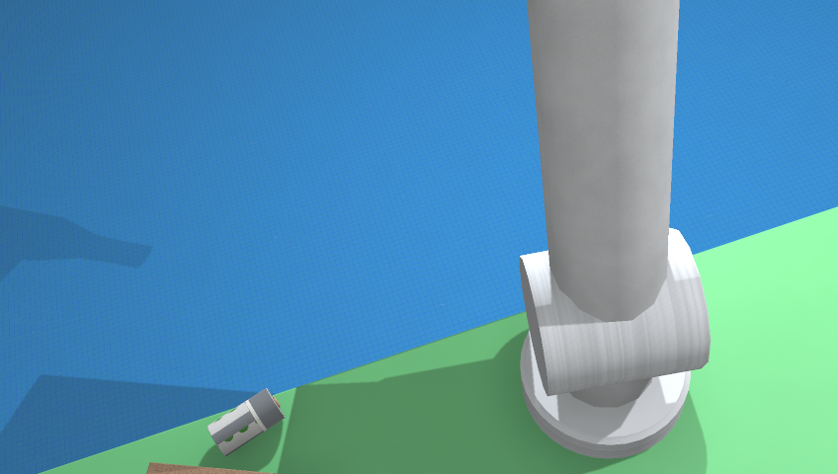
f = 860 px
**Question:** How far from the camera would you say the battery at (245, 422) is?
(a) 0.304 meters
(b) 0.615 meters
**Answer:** (b)

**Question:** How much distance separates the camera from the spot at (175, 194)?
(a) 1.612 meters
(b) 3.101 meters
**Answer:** (a)

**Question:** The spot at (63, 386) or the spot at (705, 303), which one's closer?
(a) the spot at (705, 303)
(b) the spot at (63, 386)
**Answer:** (a)

